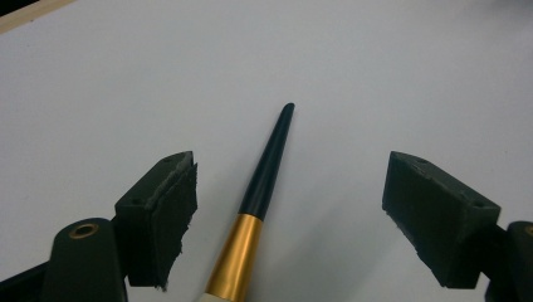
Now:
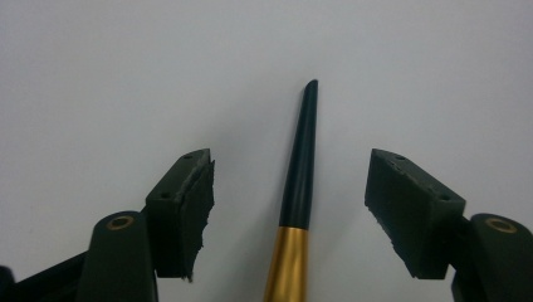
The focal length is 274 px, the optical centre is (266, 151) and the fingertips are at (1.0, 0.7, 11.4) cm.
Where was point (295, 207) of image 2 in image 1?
[255, 198]
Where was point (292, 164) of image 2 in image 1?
[259, 164]
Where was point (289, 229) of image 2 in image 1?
[245, 217]
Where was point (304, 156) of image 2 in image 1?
[271, 160]
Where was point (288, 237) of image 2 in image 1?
[243, 222]
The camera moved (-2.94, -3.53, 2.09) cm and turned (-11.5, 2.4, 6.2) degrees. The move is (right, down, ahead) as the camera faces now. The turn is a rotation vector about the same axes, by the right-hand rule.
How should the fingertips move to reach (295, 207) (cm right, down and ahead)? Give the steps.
Match in image 1: (255, 198)
Lens distortion: small
Without the rotation = (255, 198) rotated by (11.5, -2.4, -6.2) degrees = (246, 144)
Parallax in y = 144 − 207 = -63 px
Pixels from centre = 144 − 151 = -7 px
Depth = (focal length × move down − pixels from centre × move ahead) / parallax = (274 × (-3.53) − (-7) × 2.09) / (-63) = (-967.22 − (-14.63)) / (-63) = -952.59 / (-63) = 15.1 cm
Right of the camera = (x − centre x) × depth / focal length = (295 − 266) × 15.1 / 274 = 1.6 cm
Down from the camera = (y − centre y) × depth / focal length = (207 − 151) × 15.1 / 274 = 3.1 cm
From the fingertips = (right, down, depth) − fingertips = (1.6, 3.1, 15.1) − (1.0, 0.7, 11.4) = (0.6, 2.4, 3.7) cm
Between the fingers? no
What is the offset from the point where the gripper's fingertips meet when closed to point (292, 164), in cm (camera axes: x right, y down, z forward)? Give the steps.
Match in image 1: (259, 164)
Lens distortion: small
Without the rotation = (259, 164) rotated by (11.5, -2.4, -6.2) degrees = (246, 110)
Parallax in y = 110 − 164 = -54 px
Pixels from centre = 110 − 151 = -41 px
Depth = (focal length × move down − pixels from centre × move ahead) / parallax = (274 × (-3.53) − (-41) × 2.09) / (-54) = (-967.22 − (-85.69)) / (-54) = -881.53 / (-54) = 16.3 cm
Right of the camera = (x − centre x) × depth / focal length = (292 − 266) × 16.3 / 274 = 1.5 cm
Down from the camera = (y − centre y) × depth / focal length = (164 − 151) × 16.3 / 274 = 0.8 cm
From the fingertips = (right, down, depth) − fingertips = (1.5, 0.8, 16.3) − (1.0, 0.7, 11.4) = (0.5, 0.1, 4.9) cm
Between the fingers? no
